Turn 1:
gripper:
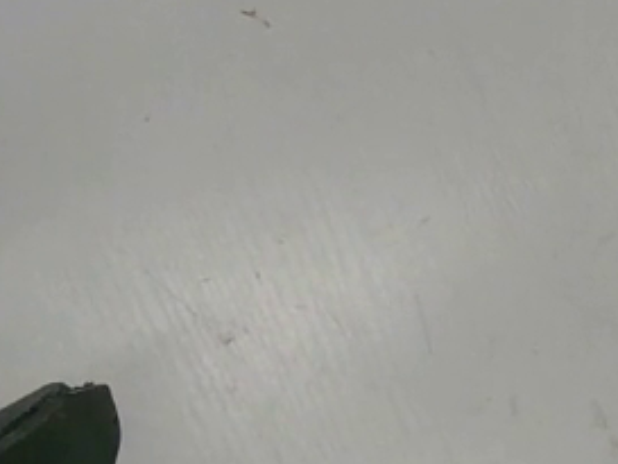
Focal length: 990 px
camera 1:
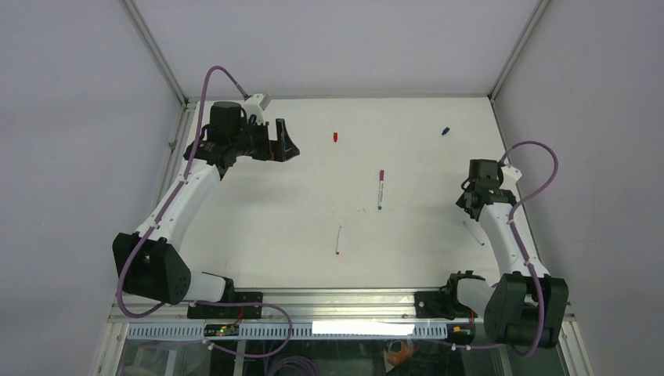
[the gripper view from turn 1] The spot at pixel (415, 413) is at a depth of 0.372 m.
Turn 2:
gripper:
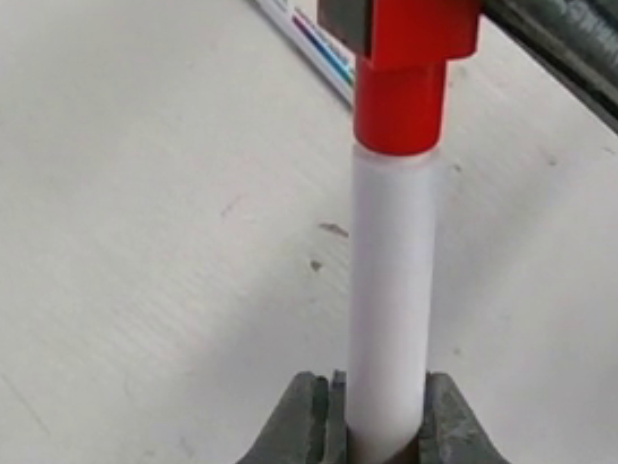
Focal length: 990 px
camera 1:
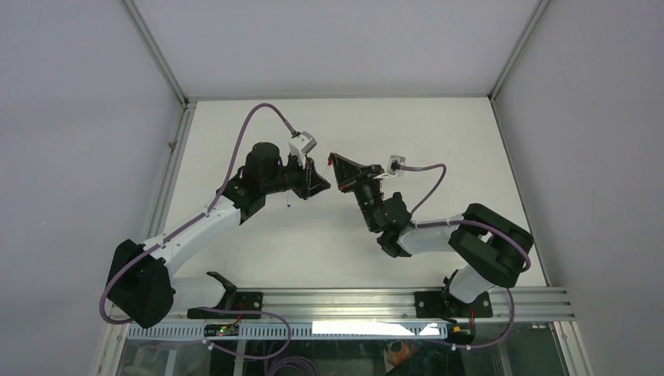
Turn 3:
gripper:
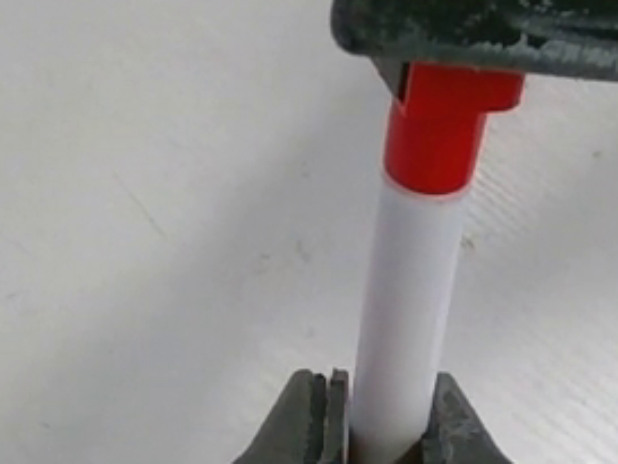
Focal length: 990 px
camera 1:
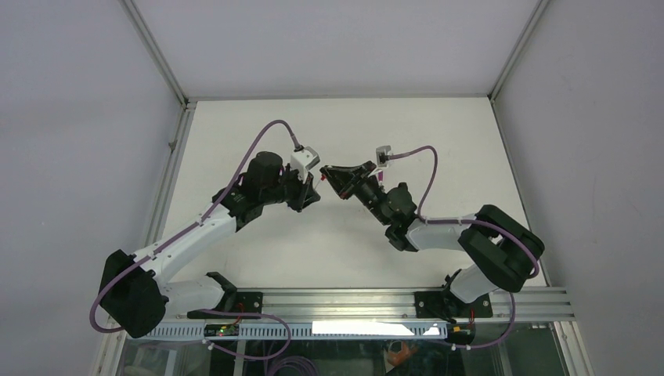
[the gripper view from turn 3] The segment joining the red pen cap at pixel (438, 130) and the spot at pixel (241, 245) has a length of 0.216 m.
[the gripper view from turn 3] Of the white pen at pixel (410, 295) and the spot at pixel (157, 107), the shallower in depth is the white pen at pixel (410, 295).
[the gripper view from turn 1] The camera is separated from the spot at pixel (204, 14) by 0.362 m.
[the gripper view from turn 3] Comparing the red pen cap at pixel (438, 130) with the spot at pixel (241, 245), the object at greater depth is the spot at pixel (241, 245).
